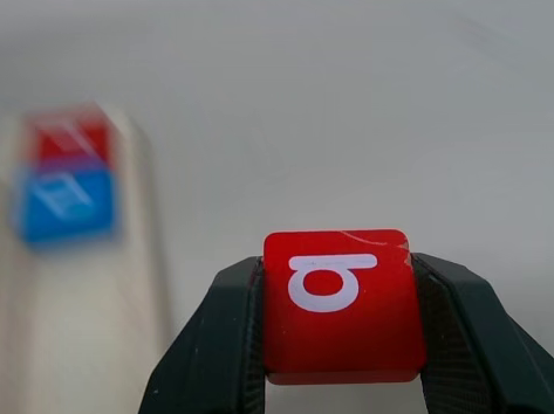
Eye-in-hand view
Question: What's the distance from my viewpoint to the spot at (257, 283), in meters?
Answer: 0.084 meters

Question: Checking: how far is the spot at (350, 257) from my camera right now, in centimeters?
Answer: 9.5 centimeters

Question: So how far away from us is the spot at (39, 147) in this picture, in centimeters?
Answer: 18.2 centimeters

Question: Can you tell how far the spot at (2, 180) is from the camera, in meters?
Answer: 0.177 meters

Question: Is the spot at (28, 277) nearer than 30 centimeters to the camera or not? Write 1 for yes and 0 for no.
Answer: 1

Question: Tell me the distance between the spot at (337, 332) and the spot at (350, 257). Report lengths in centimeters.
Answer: 1.6 centimeters

